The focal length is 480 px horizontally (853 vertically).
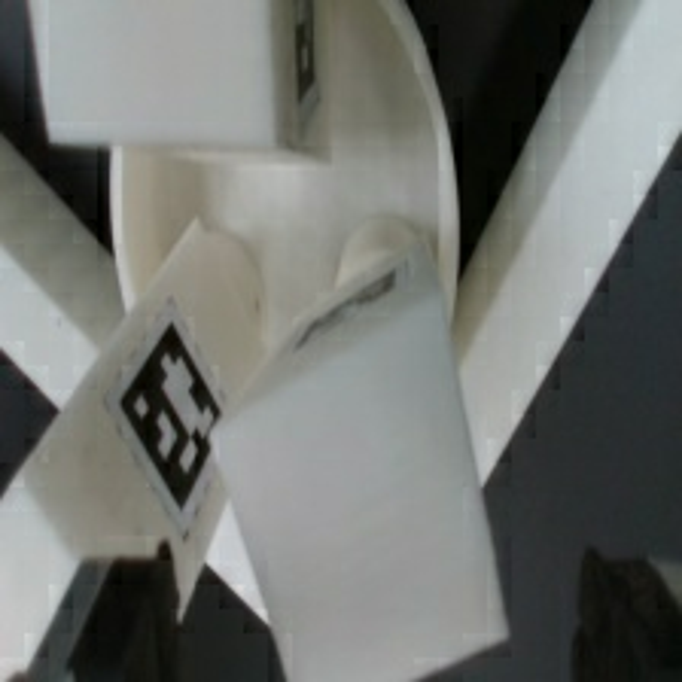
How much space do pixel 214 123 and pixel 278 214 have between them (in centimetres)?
9.1

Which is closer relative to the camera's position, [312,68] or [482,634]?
[482,634]

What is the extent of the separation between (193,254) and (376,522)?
0.086 meters

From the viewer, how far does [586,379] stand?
0.562 feet

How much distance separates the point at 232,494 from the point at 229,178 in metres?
0.098

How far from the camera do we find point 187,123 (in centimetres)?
7.0

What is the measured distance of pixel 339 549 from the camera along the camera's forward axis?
75mm

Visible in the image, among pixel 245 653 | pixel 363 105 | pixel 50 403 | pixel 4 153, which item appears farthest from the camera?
pixel 245 653

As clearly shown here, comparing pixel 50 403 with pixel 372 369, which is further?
pixel 50 403

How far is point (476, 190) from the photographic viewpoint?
0.160 m

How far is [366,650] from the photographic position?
0.079m

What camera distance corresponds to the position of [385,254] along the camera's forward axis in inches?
5.87

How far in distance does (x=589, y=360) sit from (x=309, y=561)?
131 millimetres

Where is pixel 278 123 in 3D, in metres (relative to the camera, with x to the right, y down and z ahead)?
(-0.010, -0.018, 0.071)

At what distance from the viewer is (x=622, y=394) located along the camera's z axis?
0.171 metres

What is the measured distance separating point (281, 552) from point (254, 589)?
4.06 inches

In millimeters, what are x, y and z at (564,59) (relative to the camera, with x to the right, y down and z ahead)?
(67, -48, 148)

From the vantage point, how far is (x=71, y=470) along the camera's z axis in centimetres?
10.0

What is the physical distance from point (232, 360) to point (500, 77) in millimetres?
96

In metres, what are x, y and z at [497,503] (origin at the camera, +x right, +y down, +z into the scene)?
(0.059, 0.037, 0.187)

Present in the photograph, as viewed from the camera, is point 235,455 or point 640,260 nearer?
point 235,455

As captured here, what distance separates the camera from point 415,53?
0.408 feet

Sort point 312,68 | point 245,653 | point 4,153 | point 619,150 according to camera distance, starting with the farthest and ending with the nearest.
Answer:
point 245,653 → point 4,153 → point 619,150 → point 312,68
